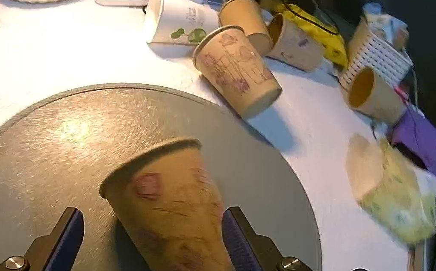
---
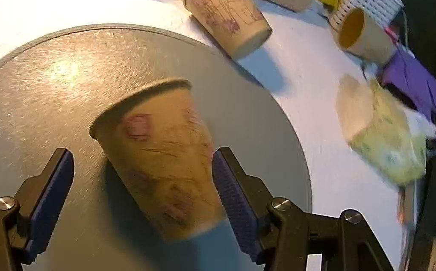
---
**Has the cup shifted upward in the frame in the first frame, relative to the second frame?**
No

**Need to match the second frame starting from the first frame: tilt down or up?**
Down

